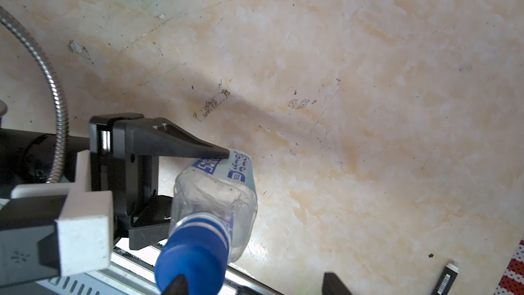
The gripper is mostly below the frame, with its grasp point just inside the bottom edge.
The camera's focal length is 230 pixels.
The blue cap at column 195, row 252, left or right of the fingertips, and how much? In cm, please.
2.7 left
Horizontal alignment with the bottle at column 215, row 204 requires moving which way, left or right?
left
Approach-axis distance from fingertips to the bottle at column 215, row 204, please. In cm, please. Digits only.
5.8
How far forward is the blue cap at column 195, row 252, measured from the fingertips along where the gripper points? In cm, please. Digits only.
1.0
